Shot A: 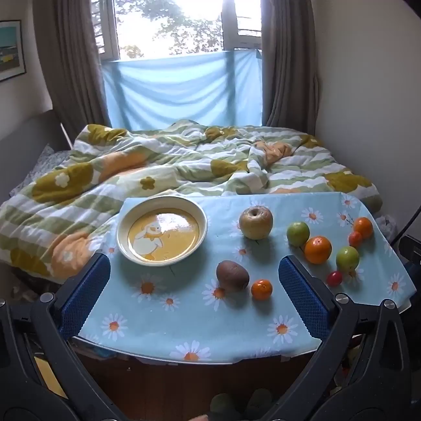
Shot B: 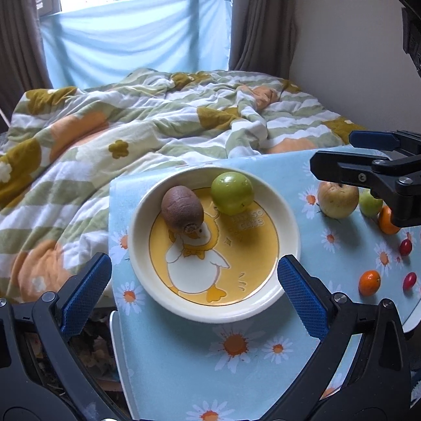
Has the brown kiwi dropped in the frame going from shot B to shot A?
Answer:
yes
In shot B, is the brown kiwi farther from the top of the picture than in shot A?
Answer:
no
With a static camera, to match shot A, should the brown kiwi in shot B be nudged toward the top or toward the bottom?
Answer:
toward the bottom
